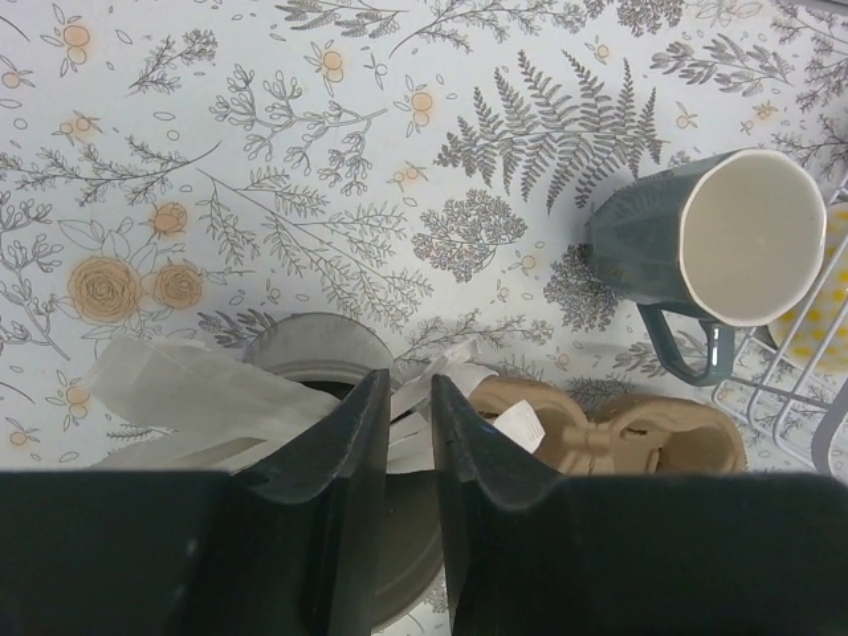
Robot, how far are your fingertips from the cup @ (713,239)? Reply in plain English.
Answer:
Distance from the claw tips to the cup @ (713,239) is estimated at 19.8 centimetres.
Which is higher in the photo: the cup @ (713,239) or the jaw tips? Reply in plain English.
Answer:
The cup @ (713,239) is higher in the photo.
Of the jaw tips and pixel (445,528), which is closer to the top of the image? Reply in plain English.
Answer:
The jaw tips are nearer the top of the image than pixel (445,528).
